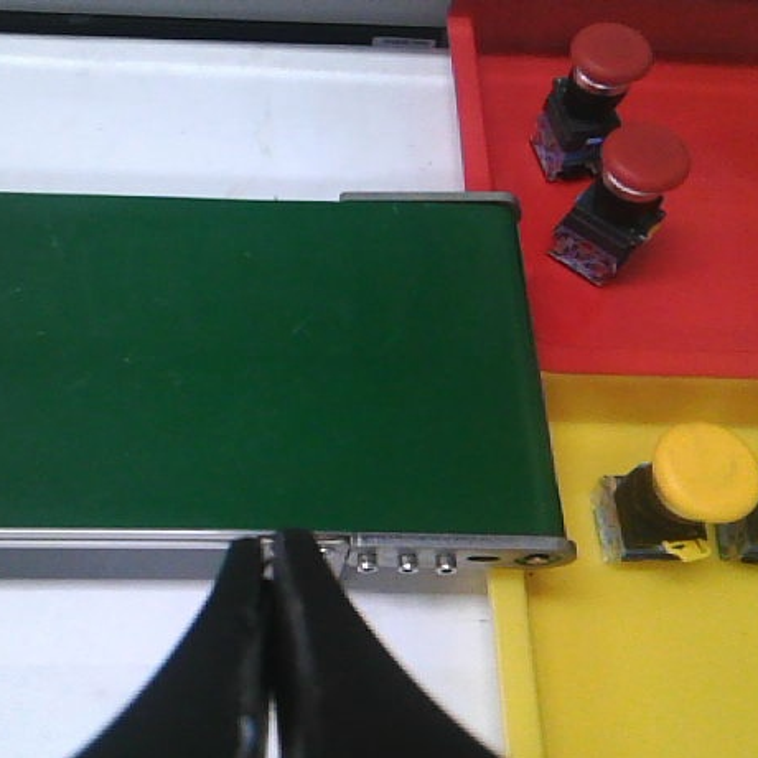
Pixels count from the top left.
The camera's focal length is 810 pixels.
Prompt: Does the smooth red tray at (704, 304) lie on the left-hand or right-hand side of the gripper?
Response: The lateral correction needed for the smooth red tray at (704, 304) is to the right.

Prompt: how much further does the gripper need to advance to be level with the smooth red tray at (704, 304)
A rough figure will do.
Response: The fingertips would come level with the smooth red tray at (704, 304) after a forward move of 30 cm.

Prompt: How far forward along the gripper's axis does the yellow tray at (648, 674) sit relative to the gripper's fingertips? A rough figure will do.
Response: The gripper's remaining advance to be level with the yellow tray at (648, 674) is 17 cm.

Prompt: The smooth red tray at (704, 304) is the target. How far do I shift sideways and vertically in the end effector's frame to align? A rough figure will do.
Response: To center the smooth red tray at (704, 304) on the tool axis, the gripper moves 21 cm right and 4 cm down.

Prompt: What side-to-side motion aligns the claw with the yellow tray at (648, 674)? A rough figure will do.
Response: Lining my fingers up with the yellow tray at (648, 674) takes a sideways move of 15 cm right.

